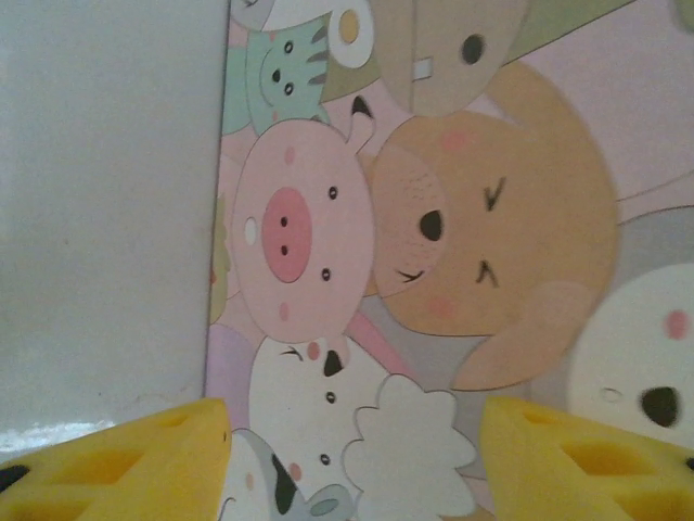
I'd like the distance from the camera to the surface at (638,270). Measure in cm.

Close to 6.9 cm.

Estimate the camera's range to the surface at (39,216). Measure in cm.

Looks like 10.9 cm.

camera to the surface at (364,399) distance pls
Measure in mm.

Approximately 106 mm.

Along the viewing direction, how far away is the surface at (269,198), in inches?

Looks like 5.0 in.

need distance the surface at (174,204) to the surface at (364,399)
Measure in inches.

Close to 3.4 in.

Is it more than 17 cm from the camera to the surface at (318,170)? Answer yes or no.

No.

